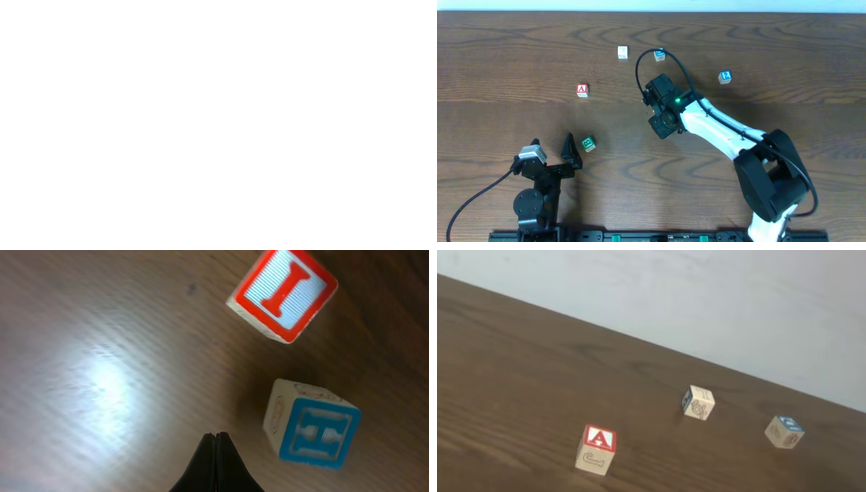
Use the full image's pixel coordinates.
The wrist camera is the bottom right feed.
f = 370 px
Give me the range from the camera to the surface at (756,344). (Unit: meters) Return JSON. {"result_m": 0.676}
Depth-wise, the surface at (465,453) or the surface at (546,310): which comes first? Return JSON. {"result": "surface at (465,453)"}
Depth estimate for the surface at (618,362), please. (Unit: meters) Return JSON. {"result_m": 0.533}
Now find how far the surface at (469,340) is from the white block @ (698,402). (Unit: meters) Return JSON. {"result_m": 0.294}
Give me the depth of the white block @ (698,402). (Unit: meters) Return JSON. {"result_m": 0.468}
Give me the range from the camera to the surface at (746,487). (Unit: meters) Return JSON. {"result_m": 0.402}
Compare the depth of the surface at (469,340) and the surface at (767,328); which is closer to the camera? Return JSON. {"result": "surface at (469,340)"}
